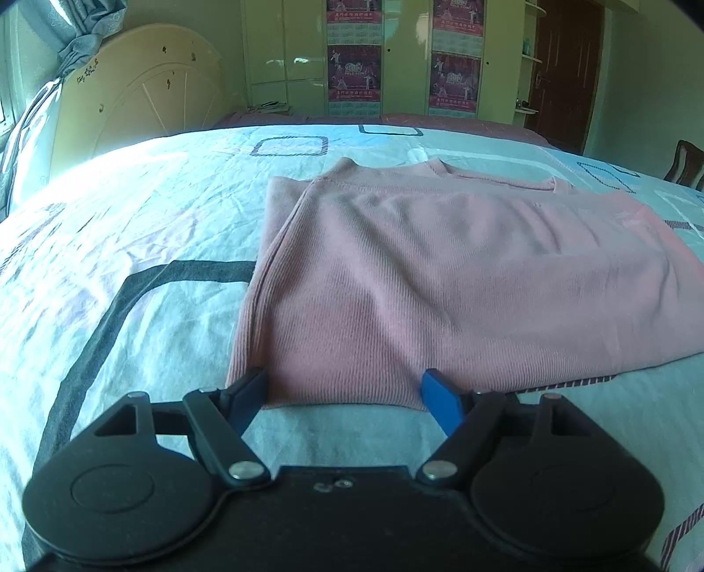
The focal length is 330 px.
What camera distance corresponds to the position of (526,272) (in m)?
0.201

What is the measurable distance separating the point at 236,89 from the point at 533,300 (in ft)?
7.301

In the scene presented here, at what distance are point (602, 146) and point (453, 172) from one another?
3505 millimetres

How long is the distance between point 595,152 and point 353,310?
382.1 centimetres

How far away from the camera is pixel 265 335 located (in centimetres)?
16.2

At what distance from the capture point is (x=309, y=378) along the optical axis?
0.149 meters

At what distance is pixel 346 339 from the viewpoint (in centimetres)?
16.6

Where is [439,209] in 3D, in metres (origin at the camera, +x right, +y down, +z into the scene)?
(0.080, -0.076, 0.263)

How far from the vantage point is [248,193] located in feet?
1.007

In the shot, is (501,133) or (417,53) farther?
(417,53)

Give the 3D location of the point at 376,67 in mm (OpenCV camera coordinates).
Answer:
(225, -1652, 1907)

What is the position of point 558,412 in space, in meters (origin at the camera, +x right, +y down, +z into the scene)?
(0.064, 0.034, 0.079)

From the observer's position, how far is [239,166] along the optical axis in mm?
363

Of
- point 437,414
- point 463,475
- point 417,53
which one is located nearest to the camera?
point 463,475

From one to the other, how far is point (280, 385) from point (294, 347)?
23mm

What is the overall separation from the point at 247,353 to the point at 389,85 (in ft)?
8.059

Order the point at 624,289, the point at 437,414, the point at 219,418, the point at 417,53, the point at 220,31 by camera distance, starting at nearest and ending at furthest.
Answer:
the point at 219,418 < the point at 437,414 < the point at 624,289 < the point at 220,31 < the point at 417,53

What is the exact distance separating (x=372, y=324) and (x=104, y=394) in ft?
0.496

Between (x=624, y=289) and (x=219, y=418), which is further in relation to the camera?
(x=624, y=289)

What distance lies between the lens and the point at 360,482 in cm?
5.7

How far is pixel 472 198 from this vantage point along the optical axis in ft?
0.872

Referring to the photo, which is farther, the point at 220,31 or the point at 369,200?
the point at 220,31

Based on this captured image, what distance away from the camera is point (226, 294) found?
0.196 m
